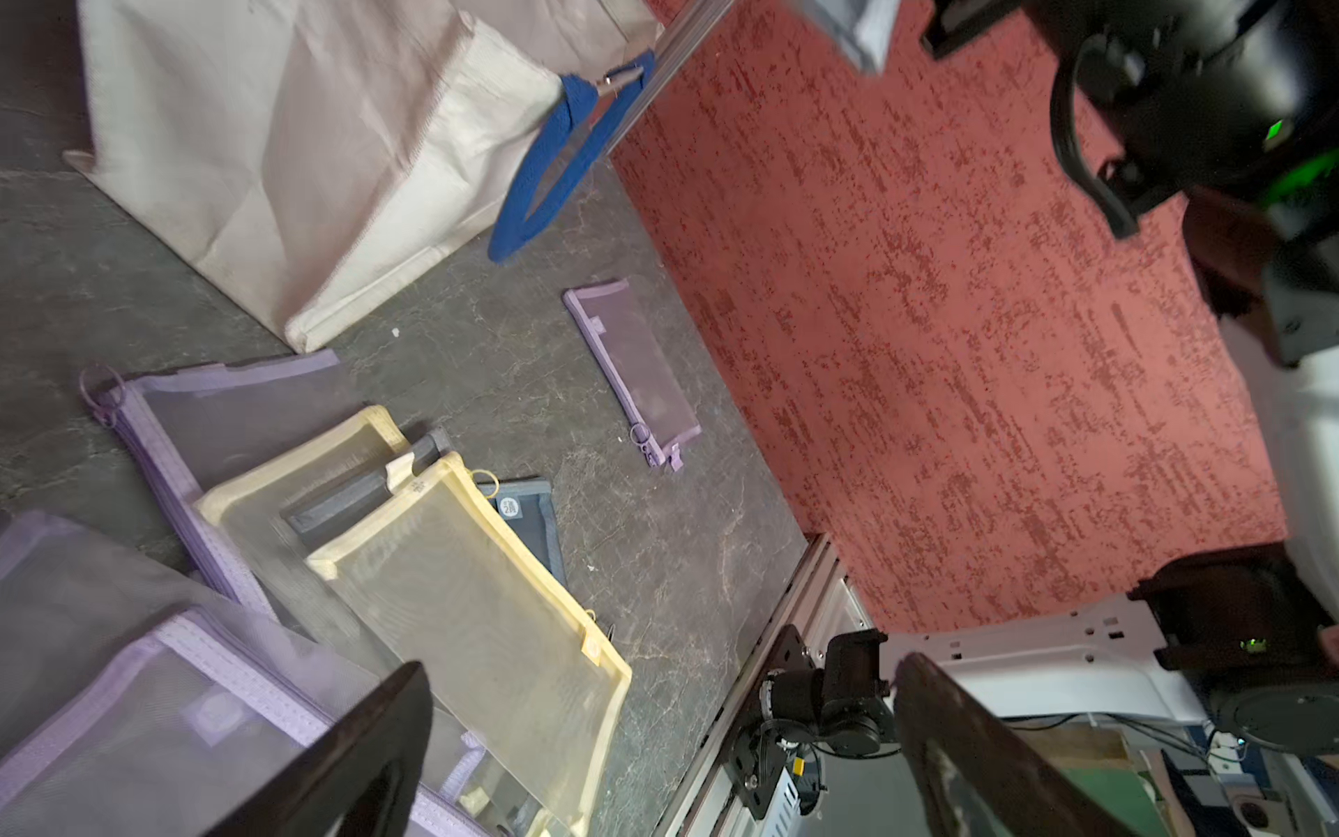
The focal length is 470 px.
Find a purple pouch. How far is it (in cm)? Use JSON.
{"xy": [607, 309], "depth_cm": 58.6}
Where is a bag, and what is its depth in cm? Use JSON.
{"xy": [314, 137], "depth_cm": 24.6}
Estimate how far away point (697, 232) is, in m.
0.768
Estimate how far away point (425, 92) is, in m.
0.213
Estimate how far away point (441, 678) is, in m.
0.292
